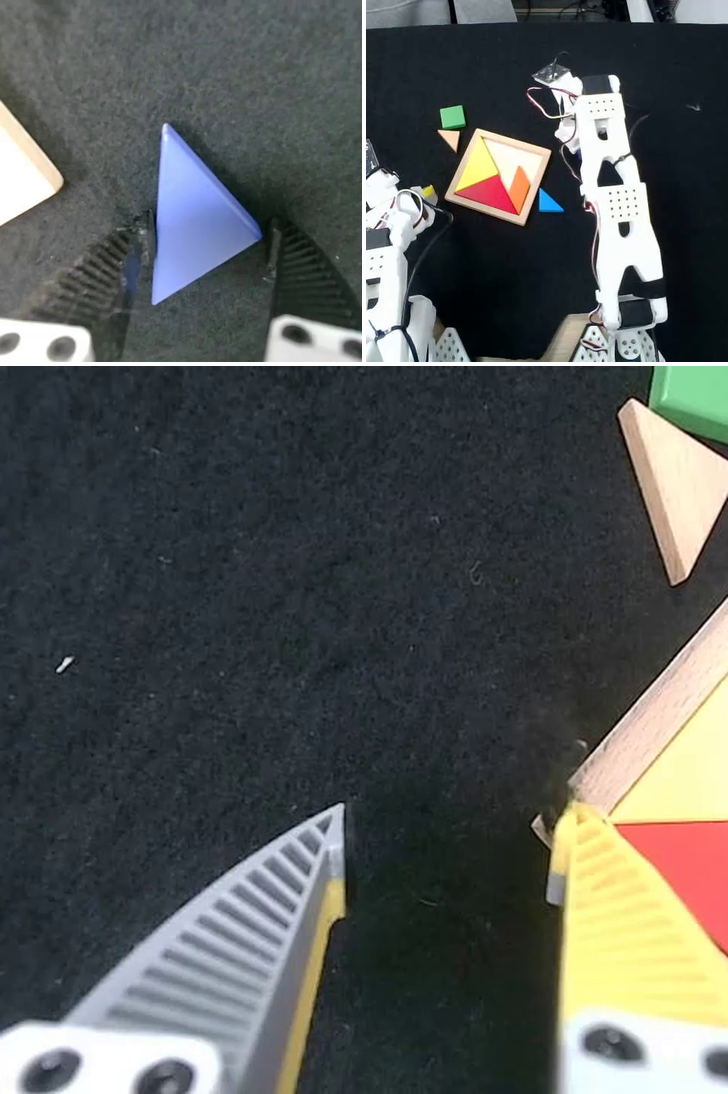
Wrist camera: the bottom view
1. Are the camera and pixel <578, 583> separated by more than 100 millimetres? Yes or no?
yes
2. When you look at this photo, can you tell me which of the two, pixel <678, 611> or pixel <16, 718>, is positioned farther away from the camera that took it?
pixel <678, 611>
3. Guess how far pixel <386, 471> is from the lens. Give it in millimeters. Don't use digits.
one hundred sixty-nine millimetres
4. How far is the green square at <719, 395> from me, looking through this camera? Give it in millimeters. Don't use digits.
one hundred seventy-seven millimetres
5. I'd like the distance from the camera to pixel <482, 788>. Give it in millimeters. Don't use digits.
one hundred sixty-two millimetres
6. What distance separates pixel <367, 547> from the camera? Give it in millimeters. Don't use digits.
one hundred sixty-six millimetres
